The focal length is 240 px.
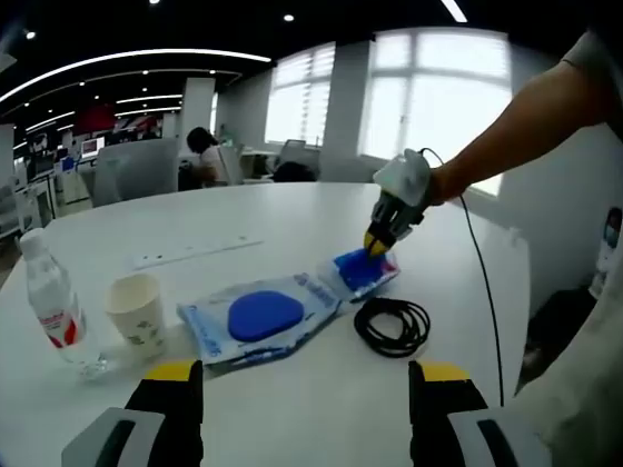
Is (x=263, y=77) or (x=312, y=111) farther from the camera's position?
(x=263, y=77)

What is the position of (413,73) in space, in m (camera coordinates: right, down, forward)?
(1.107, -1.815, 2.017)

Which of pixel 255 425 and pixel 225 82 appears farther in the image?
pixel 225 82

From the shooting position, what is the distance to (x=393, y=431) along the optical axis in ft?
0.530

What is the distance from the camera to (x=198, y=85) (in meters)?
4.392

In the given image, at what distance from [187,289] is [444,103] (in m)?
2.581

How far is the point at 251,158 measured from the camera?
2647 millimetres

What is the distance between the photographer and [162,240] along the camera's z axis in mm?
481

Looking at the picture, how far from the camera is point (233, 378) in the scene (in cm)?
21.1

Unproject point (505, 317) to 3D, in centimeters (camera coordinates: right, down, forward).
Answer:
(38.4, 15.9, 32.6)

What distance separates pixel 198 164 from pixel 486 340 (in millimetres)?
2553

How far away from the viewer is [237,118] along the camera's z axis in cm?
516.1

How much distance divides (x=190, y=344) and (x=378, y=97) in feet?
9.877

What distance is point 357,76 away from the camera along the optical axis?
253.8 cm

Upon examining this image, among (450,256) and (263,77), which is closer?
(450,256)

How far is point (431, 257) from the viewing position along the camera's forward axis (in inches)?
21.38

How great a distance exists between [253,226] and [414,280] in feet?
1.349
